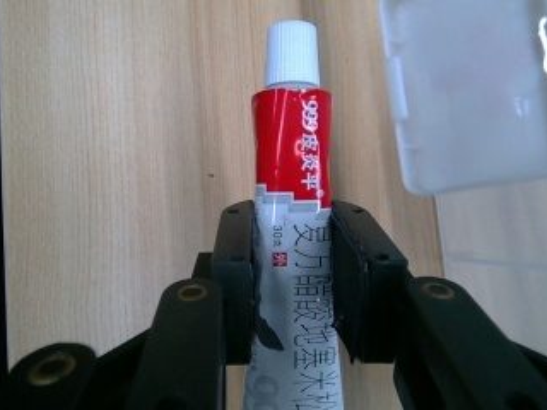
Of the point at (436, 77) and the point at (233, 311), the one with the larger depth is the point at (436, 77).
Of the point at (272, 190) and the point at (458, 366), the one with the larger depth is the point at (272, 190).
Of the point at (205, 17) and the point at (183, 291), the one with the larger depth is the point at (205, 17).
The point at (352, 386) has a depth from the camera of 0.16m.
